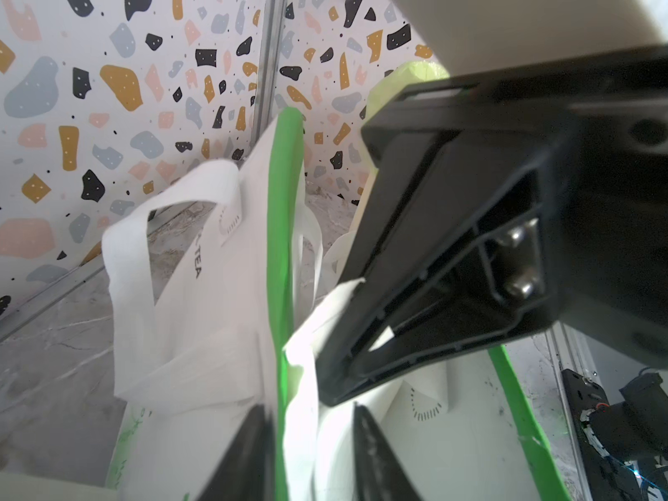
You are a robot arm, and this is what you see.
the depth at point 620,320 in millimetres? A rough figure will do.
Estimated at 78 mm.
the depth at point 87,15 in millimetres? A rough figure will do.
Estimated at 274 mm.
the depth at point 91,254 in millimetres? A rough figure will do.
Estimated at 381 mm.
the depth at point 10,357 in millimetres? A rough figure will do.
Estimated at 263 mm.
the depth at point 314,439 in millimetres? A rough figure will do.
Estimated at 80 mm.
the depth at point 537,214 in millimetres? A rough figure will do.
Estimated at 65 mm.
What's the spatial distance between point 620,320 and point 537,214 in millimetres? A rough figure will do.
Estimated: 40 mm.
